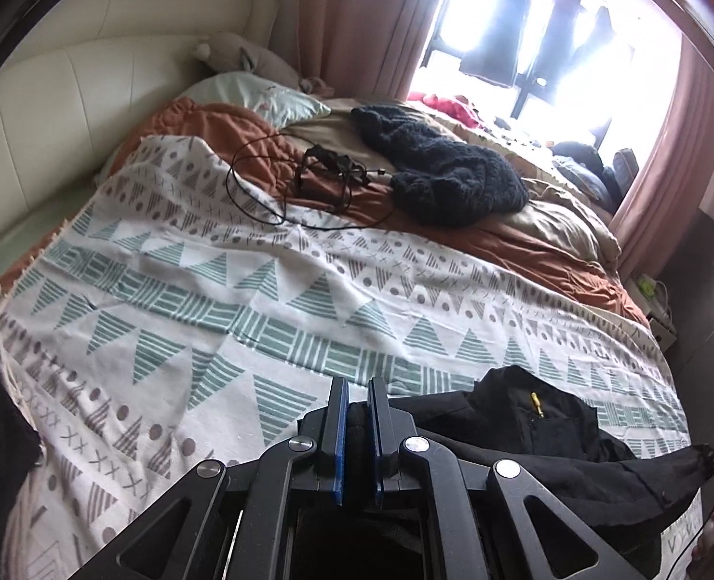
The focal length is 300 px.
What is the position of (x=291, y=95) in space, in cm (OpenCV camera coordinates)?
(-17.2, -52.8, 66.3)

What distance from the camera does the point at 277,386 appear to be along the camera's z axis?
291 millimetres

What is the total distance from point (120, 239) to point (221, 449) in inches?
15.04

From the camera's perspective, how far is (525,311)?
0.52 meters

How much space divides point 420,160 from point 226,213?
20.74 inches

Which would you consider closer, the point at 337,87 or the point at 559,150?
the point at 337,87

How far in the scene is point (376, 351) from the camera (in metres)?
0.36

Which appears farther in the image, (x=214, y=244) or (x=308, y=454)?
(x=214, y=244)

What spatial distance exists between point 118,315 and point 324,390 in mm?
282

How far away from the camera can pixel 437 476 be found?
59 mm

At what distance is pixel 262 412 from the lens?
26.3cm

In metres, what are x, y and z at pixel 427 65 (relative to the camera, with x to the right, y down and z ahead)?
(0.528, -1.691, 1.716)

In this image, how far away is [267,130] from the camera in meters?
0.59

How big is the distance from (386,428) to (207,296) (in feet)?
1.10

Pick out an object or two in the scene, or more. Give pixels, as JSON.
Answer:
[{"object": "cable", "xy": [257, 186]}]

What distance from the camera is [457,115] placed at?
4.031 feet

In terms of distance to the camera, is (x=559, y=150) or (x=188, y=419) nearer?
(x=188, y=419)

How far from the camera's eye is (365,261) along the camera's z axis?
0.48 metres
